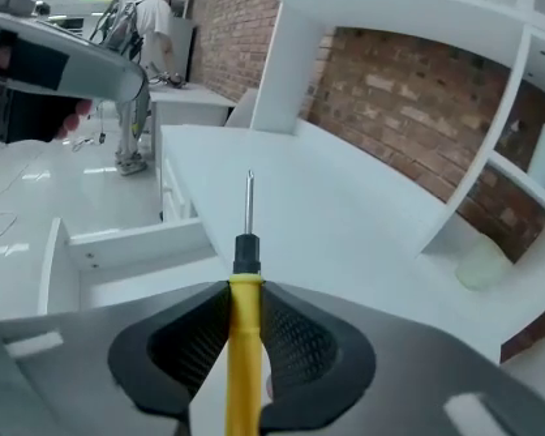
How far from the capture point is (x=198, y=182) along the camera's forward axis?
0.38 m

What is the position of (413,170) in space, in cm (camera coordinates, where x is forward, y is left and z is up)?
(60.2, -49.3, 15.0)

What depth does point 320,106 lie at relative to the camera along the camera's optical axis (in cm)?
81.8

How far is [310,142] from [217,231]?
0.67m

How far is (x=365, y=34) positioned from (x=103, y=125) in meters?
3.01

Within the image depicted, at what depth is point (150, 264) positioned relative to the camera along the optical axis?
349 mm

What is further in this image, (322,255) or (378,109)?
(378,109)

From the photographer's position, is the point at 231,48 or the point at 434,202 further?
the point at 231,48

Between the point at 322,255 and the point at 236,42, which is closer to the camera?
the point at 322,255

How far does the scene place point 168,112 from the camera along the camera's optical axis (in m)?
1.00

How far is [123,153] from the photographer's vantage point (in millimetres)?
1323

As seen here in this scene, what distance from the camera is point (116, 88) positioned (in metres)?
0.07

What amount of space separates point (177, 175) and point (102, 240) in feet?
0.77

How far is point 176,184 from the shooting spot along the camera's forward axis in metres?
0.48

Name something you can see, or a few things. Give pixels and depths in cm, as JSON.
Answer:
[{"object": "drawer", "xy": [125, 253], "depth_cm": 30.9}]

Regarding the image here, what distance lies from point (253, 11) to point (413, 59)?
1.18 m

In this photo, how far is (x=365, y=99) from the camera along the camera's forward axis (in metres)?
0.66

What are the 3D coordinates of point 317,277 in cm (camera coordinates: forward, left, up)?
(28.9, -6.7, -8.8)
